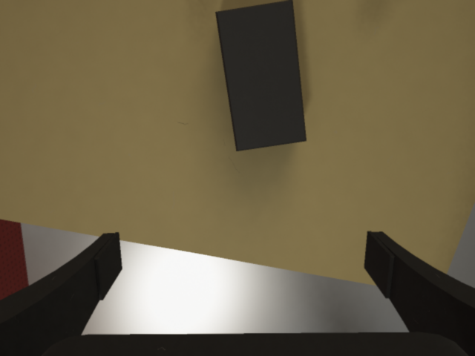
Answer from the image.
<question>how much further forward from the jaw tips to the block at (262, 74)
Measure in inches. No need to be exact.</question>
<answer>4 inches</answer>
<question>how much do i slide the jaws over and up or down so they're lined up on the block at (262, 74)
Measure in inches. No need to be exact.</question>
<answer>1 inch to the right and 3 inches up</answer>
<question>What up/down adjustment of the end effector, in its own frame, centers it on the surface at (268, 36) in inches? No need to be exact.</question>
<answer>4 inches up</answer>
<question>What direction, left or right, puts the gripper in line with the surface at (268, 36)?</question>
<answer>Right</answer>
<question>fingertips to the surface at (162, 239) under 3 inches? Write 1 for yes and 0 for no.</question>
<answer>0</answer>
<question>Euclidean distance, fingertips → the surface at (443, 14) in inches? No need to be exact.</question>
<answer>10 inches</answer>
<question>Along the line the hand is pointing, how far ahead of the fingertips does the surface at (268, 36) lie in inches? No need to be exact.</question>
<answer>4 inches</answer>
